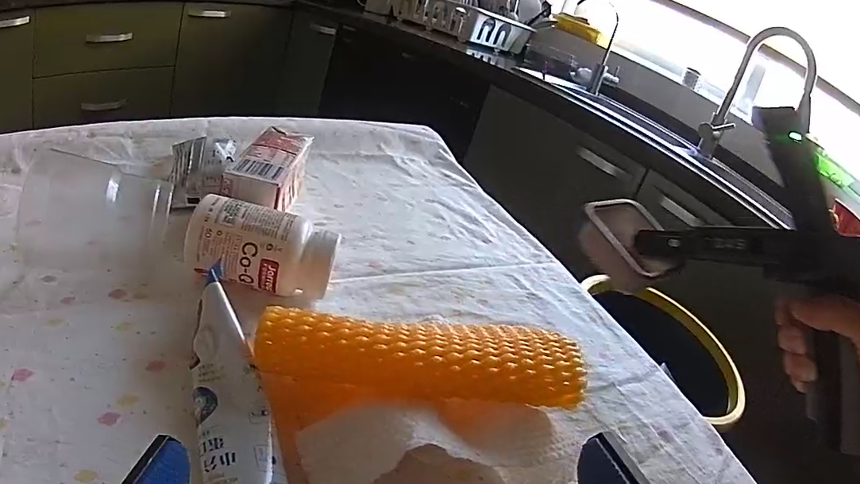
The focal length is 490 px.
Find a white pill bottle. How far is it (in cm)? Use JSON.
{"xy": [260, 255], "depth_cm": 25.5}
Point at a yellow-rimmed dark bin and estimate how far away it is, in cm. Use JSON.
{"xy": [728, 374], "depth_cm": 45.5}
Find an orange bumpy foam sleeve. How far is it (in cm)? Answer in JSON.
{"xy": [422, 362], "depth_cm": 19.3}
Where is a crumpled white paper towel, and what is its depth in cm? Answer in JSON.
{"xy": [383, 454], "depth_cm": 17.5}
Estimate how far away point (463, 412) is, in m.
0.19
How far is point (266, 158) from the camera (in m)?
0.31
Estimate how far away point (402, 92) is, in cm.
117.0
